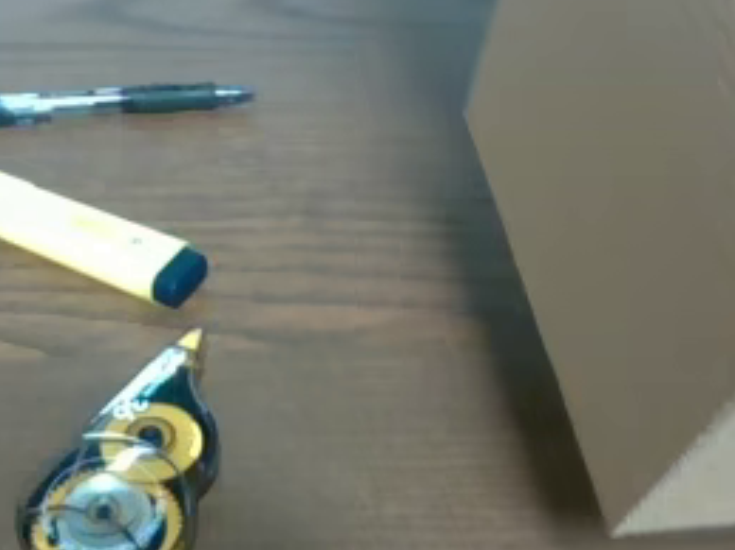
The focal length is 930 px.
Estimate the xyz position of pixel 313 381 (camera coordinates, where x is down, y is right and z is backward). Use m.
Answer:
(0.034, -0.018, -0.291)

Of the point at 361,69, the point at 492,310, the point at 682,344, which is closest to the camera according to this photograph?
the point at 682,344

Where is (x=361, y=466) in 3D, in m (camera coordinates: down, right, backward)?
(0.055, -0.002, -0.267)

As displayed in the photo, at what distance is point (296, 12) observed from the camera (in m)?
0.481

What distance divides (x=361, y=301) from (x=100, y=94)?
0.165 m

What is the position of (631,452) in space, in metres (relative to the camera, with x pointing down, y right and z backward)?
(0.042, 0.060, -0.230)

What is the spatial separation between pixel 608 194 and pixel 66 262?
0.585 ft

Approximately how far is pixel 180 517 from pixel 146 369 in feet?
0.176

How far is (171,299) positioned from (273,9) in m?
0.226

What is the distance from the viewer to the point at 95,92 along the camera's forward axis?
40.2 centimetres

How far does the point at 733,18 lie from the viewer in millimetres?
197

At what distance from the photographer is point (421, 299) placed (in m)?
0.324

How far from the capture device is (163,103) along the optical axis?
0.402m

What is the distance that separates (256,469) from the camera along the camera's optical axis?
10.33 inches

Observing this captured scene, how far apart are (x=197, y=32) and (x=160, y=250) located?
0.188m

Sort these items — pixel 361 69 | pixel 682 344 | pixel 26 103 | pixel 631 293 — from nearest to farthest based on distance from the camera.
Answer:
pixel 682 344, pixel 631 293, pixel 26 103, pixel 361 69

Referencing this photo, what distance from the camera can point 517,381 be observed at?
0.299 m

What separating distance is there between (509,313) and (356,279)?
0.172ft

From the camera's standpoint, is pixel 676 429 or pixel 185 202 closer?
pixel 676 429

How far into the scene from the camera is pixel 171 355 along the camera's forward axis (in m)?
0.279

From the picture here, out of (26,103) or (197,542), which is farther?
(26,103)

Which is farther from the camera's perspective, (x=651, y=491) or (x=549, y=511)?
(x=549, y=511)

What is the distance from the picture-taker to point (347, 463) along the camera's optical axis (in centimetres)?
26.8
